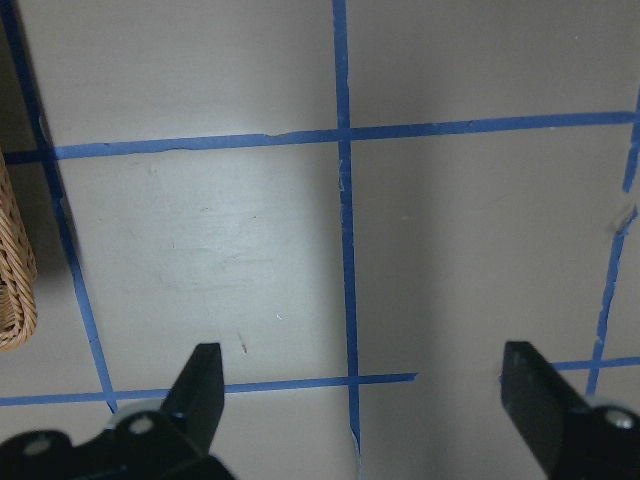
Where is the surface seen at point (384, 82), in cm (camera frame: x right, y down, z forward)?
(4.3, -12.0, 36.1)

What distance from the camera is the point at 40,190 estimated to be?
15.00 inches

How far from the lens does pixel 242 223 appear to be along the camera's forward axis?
1.304ft

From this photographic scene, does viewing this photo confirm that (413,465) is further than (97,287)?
Yes

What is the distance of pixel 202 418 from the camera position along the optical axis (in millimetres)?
123

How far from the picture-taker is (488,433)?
48.9 centimetres

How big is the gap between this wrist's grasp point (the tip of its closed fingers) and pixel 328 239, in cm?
24.9

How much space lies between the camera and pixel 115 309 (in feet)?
1.386

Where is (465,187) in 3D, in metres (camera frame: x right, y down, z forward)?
(0.115, -0.043, 0.393)

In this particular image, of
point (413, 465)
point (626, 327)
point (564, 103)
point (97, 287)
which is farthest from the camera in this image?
point (413, 465)

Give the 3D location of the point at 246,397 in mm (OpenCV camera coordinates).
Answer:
(-81, 157, 462)

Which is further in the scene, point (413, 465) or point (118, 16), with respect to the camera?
point (413, 465)

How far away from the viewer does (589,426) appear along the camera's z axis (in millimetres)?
98

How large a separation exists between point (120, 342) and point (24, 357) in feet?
0.305

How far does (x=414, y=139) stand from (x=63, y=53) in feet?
0.898

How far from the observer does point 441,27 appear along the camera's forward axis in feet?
1.143

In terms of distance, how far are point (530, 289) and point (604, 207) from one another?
0.094 m

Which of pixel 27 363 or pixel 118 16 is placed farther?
pixel 27 363

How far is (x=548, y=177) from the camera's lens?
0.392m

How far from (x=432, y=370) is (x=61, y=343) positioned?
1.154 feet

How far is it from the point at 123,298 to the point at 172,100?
182mm

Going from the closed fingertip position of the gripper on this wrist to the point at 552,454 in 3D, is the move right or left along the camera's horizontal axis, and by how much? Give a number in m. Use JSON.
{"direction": "right", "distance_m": 0.040}

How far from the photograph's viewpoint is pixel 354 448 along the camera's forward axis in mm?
489

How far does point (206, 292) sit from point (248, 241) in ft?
0.208

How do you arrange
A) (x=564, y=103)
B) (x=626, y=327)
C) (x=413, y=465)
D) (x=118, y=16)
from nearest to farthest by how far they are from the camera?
(x=118, y=16) → (x=564, y=103) → (x=626, y=327) → (x=413, y=465)

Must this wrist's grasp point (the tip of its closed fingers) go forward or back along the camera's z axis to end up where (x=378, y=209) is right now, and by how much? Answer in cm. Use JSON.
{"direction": "forward", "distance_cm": 23.8}

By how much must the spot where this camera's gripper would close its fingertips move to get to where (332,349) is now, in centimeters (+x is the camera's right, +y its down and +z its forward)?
(-0.7, 6.7, 28.6)
